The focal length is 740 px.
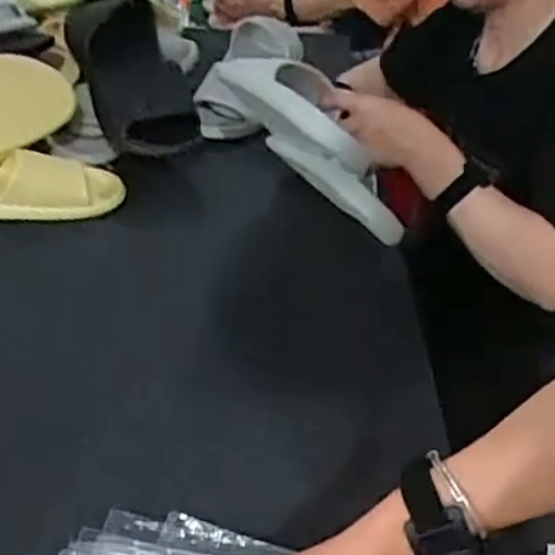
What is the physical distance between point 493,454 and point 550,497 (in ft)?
0.133

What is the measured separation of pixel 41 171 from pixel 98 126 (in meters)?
0.140

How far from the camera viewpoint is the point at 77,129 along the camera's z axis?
1.078 metres

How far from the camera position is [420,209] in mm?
850

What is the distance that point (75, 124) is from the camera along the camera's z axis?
1.076 m

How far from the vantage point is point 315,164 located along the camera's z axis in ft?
2.666

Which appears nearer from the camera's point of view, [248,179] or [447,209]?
[447,209]

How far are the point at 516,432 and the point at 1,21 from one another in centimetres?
104.1

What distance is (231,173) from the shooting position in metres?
0.967

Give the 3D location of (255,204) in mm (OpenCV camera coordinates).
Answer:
(-24, -89, 941)

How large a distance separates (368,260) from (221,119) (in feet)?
1.282

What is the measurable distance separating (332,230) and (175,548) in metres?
0.479

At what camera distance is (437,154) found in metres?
0.833

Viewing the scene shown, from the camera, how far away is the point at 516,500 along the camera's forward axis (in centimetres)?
39.5

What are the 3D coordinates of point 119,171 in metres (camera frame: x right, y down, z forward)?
(-0.197, -0.133, 1.004)

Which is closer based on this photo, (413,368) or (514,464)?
(514,464)

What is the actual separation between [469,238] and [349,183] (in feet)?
0.547

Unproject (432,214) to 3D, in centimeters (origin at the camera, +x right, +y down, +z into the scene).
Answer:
(18.2, -7.3, 85.2)

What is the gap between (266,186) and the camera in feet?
3.114

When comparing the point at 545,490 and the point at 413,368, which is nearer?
the point at 545,490

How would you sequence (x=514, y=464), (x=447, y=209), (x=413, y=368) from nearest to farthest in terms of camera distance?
(x=514, y=464) < (x=447, y=209) < (x=413, y=368)

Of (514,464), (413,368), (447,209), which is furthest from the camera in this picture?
(413,368)

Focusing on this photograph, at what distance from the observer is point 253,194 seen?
37.32 inches
